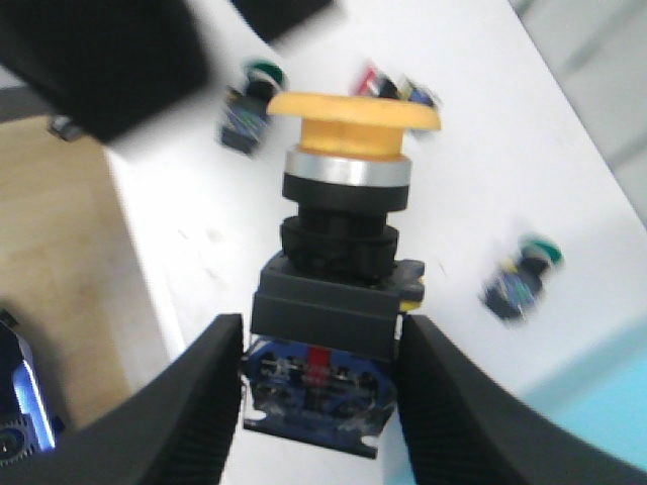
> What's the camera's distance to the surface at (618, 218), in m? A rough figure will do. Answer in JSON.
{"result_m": 0.51}
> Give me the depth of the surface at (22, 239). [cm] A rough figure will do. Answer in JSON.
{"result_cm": 99}
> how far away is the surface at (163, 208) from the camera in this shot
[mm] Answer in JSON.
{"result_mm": 372}
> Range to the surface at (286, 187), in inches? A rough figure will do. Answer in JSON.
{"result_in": 4}
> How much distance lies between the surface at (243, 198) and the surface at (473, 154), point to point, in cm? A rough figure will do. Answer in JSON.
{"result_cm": 23}
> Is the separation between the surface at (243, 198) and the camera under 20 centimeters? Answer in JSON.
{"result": false}
